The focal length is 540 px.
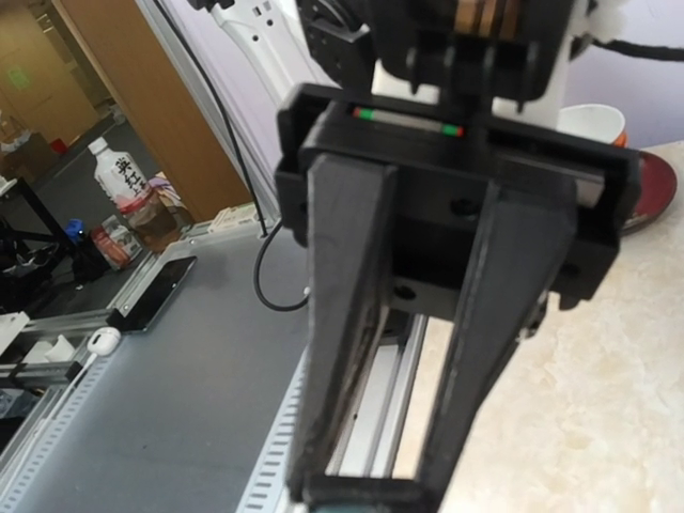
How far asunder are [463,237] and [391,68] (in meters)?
0.058

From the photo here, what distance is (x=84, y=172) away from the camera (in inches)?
201.26

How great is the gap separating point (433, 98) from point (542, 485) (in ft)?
1.020

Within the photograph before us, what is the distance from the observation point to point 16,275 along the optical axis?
10.863ft

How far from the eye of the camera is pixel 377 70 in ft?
0.483

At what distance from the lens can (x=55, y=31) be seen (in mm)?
5419

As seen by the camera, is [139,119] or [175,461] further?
[139,119]

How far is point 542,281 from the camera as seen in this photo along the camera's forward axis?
0.113 meters

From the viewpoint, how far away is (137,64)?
4.734 feet

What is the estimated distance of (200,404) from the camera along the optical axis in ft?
1.911

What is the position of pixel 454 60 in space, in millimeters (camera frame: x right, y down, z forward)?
(22, -36, 95)

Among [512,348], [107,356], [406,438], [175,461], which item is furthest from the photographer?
[107,356]

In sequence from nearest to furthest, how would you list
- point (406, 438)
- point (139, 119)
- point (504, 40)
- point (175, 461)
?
point (504, 40) < point (406, 438) < point (175, 461) < point (139, 119)

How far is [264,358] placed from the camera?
59.8 centimetres

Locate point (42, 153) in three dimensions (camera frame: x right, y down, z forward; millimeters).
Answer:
(-3350, -1179, 5699)

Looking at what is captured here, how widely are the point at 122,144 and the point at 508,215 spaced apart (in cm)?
548.3

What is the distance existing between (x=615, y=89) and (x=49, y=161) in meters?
6.357

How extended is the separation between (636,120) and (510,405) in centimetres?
42.4

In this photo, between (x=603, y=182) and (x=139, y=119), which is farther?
(x=139, y=119)

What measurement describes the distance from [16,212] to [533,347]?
3935 millimetres

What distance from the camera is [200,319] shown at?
2.383 feet

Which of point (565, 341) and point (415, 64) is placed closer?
point (415, 64)

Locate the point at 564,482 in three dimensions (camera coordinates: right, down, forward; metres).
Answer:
(0.157, 0.155, 0.342)
